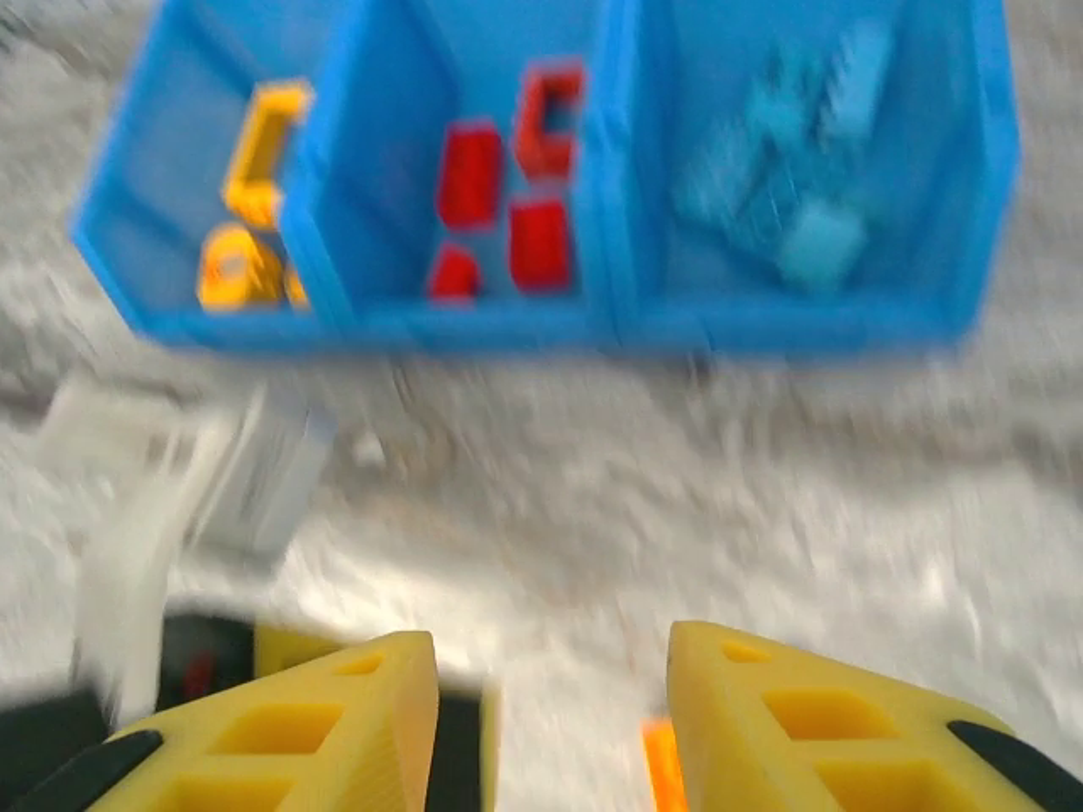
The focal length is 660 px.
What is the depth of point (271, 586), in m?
0.385
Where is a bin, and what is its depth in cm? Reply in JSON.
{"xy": [796, 322], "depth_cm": 29.0}
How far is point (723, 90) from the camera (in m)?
0.402
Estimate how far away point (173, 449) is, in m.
0.154
